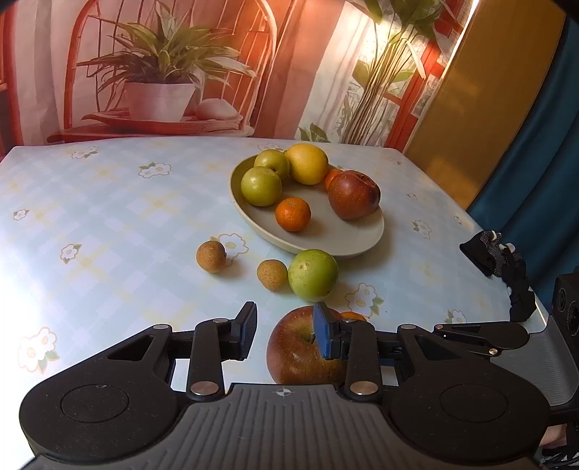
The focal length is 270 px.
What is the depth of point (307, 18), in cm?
39.0
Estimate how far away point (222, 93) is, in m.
0.47
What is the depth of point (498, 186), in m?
0.66
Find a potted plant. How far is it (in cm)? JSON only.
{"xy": [161, 65], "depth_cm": 37.5}
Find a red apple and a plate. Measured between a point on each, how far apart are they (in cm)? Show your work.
Red apple: at (353, 193), depth ≈ 29.8 cm
Plate: at (344, 239), depth ≈ 31.2 cm
Difference in the image plane ≈ 5.3 cm
Depth difference = 31.2 − 29.8 = 1.4 cm
Total distance = √(difference in the image plane² + depth difference²) = √(5.3² + 1.4²) = 5.5 cm
